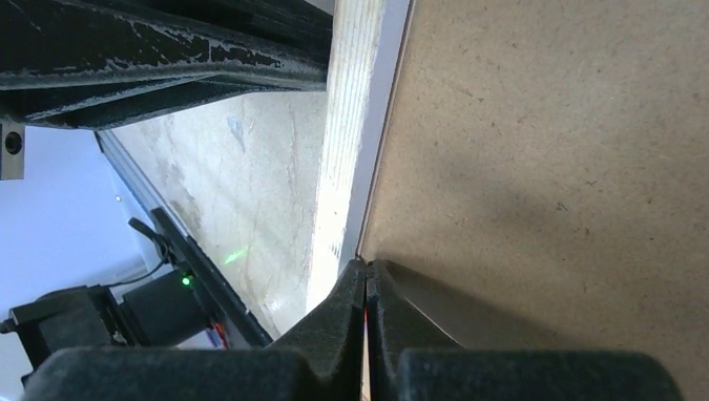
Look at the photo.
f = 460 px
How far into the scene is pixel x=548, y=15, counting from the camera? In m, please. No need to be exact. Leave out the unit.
0.08
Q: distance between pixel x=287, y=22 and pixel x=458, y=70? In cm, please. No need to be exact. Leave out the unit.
4
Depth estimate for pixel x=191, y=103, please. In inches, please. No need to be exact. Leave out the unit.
5
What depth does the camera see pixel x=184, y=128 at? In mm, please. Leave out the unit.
298
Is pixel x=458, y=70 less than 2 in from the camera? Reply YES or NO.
NO.
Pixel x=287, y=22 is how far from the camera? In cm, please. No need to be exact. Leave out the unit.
11
